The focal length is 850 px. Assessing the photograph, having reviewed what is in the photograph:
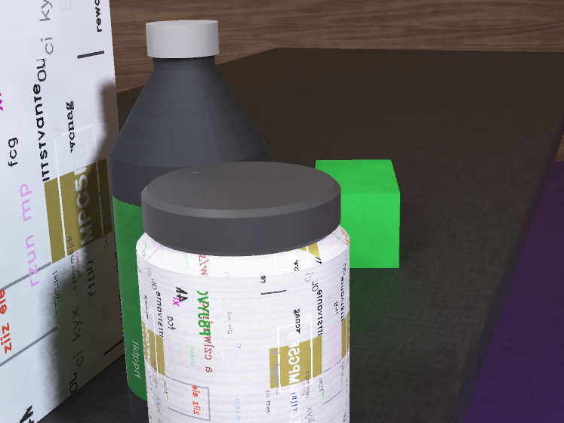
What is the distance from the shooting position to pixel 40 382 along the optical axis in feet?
1.268

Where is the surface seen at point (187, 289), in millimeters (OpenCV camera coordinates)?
(-29, 24, 264)

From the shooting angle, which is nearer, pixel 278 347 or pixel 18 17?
pixel 278 347

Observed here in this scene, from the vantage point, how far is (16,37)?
1.151 feet

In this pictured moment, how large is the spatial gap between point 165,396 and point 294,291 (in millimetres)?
59

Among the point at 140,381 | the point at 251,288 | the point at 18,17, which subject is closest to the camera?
the point at 251,288

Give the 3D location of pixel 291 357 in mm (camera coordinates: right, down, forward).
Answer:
(3, 46, 271)

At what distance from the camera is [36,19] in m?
0.362

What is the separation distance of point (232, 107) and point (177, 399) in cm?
13.0

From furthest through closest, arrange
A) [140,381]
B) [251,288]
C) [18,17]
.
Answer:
[140,381] > [18,17] > [251,288]

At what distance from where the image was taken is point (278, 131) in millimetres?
1025

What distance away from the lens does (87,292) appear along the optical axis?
0.416m

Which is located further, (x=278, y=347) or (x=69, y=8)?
(x=69, y=8)

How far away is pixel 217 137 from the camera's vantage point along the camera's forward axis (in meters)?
0.343

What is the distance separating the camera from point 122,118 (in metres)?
1.127

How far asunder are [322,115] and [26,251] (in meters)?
0.777

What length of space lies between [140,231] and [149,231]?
0.248ft

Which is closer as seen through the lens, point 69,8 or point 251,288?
point 251,288

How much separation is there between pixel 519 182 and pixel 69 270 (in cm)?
49.0

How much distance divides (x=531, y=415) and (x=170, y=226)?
57.69 inches

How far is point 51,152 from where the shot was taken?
0.380 m

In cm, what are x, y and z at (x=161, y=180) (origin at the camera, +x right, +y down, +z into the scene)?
(-4.2, -1.1, 29.5)

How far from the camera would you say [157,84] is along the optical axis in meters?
0.348
